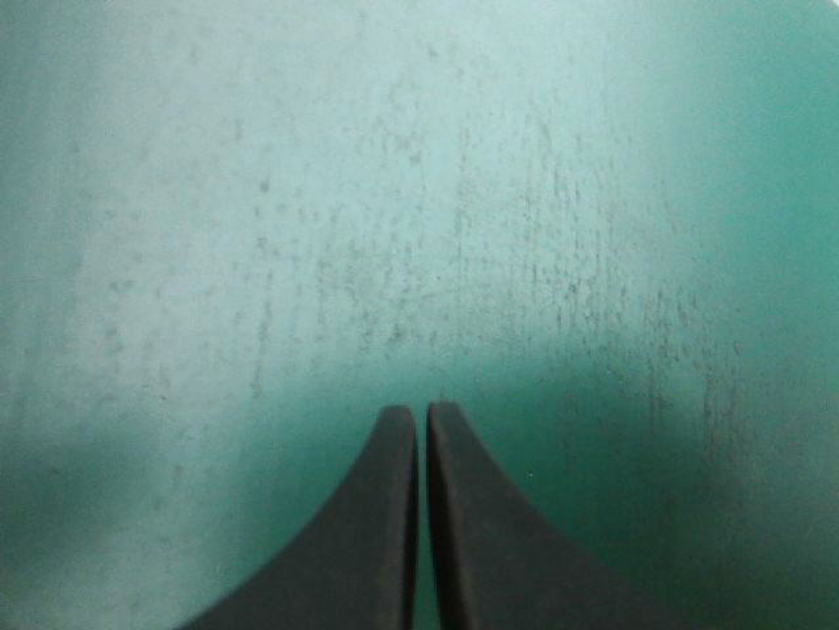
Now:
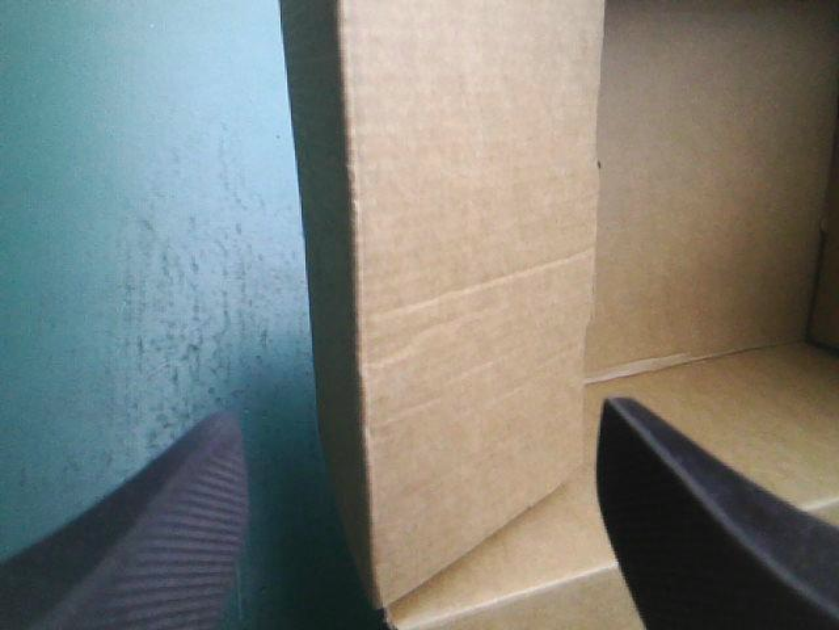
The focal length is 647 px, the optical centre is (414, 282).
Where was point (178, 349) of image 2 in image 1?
[564, 287]
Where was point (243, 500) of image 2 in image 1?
on the gripper
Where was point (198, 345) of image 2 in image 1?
[578, 287]
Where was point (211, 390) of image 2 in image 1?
[586, 340]
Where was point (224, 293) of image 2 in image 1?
[599, 235]
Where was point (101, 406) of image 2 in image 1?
[506, 331]
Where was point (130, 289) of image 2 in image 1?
[531, 204]
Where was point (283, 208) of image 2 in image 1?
[644, 154]
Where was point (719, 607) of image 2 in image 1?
on the gripper
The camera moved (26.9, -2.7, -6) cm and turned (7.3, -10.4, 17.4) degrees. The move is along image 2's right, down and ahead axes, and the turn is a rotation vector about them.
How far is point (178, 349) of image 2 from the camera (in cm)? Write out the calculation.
In image 1: (564, 287)
Lens distortion: small
With the camera's turn undone = (564, 287) rotated by (-7.3, 10.4, -17.4) degrees = (701, 305)
Parallax in x = 701 - 178 = 523 px
Pixels from centre = 701 - 414 = 287 px
Depth = (focal length × move right - pixels from centre × move ahead) / parallax = (647 × 26.9 - 287 × (-6)) / 523 = (17404.3 - (-1722)) / 523 = 19126.3 / 523 = 36.6 cm
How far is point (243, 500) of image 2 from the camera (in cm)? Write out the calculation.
In image 1: it moves with the camera, so can't triangulate
Depth by eye ≈ 11.6 cm
